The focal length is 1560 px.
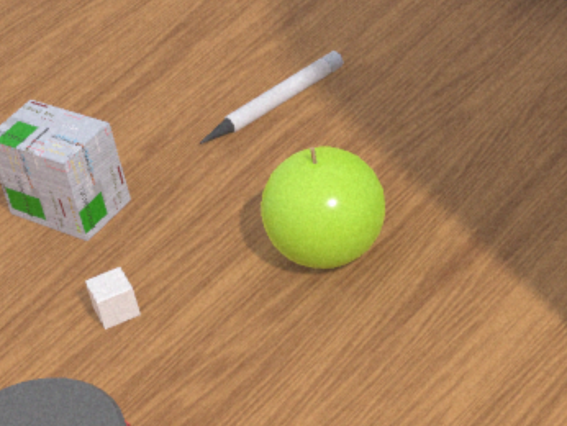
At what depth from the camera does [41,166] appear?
0.93m

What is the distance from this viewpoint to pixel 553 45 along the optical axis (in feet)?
3.40

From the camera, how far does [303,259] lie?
87.5 centimetres

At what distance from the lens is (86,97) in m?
1.08

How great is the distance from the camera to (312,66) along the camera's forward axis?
104.1 cm

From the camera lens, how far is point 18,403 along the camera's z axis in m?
0.66
